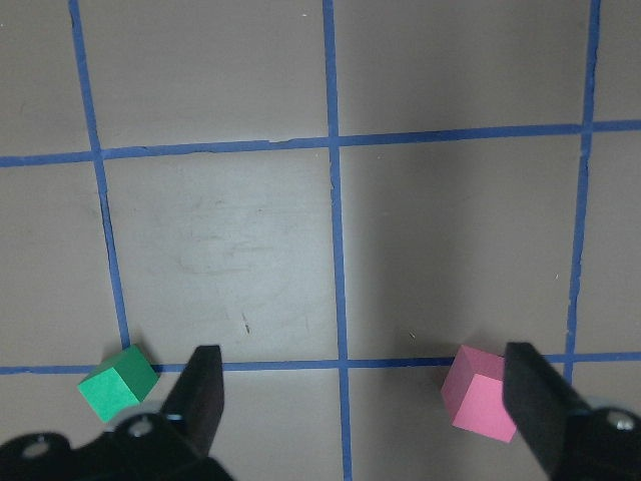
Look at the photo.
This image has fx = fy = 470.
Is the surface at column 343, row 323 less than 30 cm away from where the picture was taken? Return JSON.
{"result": false}
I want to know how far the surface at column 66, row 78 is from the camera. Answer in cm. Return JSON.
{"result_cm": 45.2}
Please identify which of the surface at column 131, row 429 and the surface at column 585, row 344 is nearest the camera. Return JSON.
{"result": "surface at column 131, row 429"}
